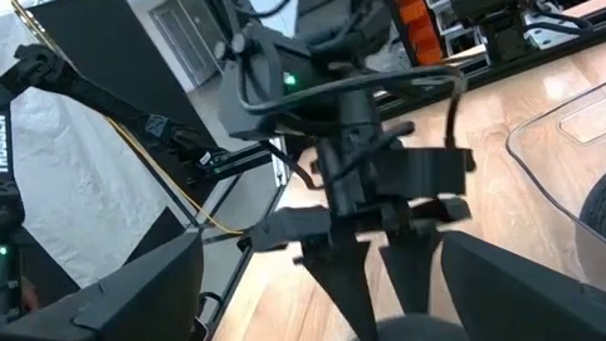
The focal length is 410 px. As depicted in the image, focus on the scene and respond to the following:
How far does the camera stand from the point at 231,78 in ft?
0.960

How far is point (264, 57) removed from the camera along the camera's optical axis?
271 mm

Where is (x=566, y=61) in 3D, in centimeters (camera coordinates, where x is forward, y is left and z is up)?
(56.5, -35.2, 14.7)

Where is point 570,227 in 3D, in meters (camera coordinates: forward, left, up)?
(0.338, -0.216, -0.046)

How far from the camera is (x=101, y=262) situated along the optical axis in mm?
2316

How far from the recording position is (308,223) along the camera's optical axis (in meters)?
0.260

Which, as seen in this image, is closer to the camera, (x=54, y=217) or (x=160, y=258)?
(x=160, y=258)

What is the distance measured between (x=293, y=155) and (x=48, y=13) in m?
2.380

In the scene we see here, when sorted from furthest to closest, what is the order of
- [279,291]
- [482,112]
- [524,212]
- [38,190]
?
[38,190], [482,112], [279,291], [524,212]

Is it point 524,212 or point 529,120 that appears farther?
point 529,120

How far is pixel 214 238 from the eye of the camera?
2780 mm

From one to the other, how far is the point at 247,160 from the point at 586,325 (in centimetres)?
78.1

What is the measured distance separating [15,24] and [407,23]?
7.853 ft

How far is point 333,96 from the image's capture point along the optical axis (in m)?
0.297

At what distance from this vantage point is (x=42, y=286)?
201.0cm

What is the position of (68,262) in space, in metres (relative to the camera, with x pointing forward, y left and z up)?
(2.142, 1.292, -0.504)

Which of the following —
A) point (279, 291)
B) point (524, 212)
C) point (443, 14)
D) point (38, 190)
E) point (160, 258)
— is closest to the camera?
point (160, 258)

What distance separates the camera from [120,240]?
2.468 meters

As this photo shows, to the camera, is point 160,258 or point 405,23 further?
point 405,23

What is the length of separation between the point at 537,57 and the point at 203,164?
63.0 cm

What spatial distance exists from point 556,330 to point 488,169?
0.416 m

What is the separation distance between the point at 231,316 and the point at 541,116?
42.3cm

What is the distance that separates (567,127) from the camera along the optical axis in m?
0.447
